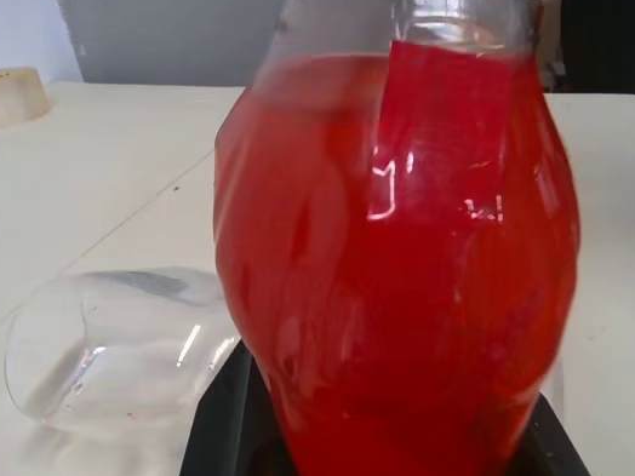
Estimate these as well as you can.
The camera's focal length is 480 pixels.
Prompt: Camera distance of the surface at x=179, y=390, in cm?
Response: 20.4

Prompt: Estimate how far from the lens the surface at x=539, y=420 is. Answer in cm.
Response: 6.5

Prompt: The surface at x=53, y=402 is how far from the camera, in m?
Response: 0.205

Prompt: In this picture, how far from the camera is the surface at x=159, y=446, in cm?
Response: 18.5

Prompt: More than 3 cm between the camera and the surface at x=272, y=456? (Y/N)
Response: Y

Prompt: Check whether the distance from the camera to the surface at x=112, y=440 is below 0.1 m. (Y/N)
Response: N

